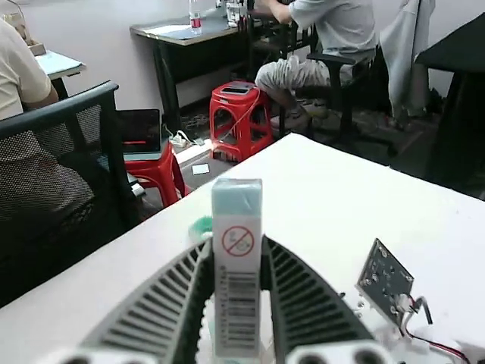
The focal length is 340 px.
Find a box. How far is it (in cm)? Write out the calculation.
Position in the image: (236, 228)
Edge pixels: (214, 268), (260, 268)
Size in pixels = 260 − 214 = 46 px
Actual size ≈ 1.5 cm
Depth = focal length × actual size / size in pixels = 340 × 1.5 / 46 = 11.1 cm
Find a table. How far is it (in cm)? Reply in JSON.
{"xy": [341, 190], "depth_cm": 69.0}
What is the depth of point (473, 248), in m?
0.540
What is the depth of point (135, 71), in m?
2.437
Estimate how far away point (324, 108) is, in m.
2.424
